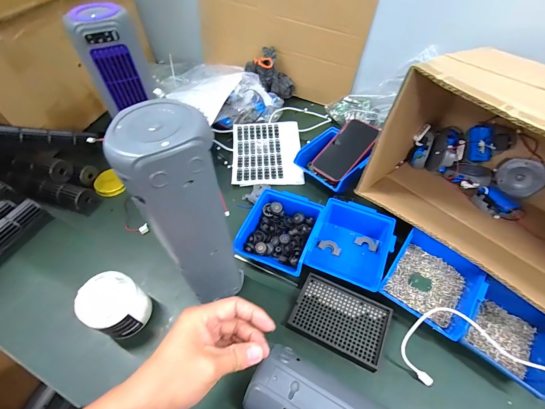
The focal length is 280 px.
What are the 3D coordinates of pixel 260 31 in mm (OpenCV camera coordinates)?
(-31, -452, 728)

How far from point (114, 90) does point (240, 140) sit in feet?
0.97

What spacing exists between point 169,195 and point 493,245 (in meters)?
0.46

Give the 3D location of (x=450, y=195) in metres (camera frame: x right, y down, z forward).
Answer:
(0.350, -0.017, 0.540)

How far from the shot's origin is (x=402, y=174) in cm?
57.0

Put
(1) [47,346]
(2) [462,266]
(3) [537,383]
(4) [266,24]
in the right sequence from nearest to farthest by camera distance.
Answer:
(3) [537,383] < (2) [462,266] < (1) [47,346] < (4) [266,24]

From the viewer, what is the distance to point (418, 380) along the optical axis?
369 millimetres

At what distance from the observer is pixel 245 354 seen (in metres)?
0.29

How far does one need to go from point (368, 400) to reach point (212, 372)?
0.25 metres

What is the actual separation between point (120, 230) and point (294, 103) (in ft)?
1.92

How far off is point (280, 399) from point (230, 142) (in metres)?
0.55

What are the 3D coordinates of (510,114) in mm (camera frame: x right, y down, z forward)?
(260, -98, 301)

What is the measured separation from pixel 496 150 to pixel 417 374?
46.8 cm

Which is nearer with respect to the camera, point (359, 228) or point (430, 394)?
point (430, 394)

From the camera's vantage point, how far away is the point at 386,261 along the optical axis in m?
0.41

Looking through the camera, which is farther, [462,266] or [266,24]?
[266,24]

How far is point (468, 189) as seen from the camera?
21.26 inches

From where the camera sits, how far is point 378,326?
404 millimetres

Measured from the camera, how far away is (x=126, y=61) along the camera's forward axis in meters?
0.41

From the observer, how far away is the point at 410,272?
0.45 m

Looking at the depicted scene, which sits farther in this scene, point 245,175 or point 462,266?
point 245,175

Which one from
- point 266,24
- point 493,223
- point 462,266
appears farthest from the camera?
point 266,24

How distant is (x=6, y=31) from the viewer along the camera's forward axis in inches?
20.13
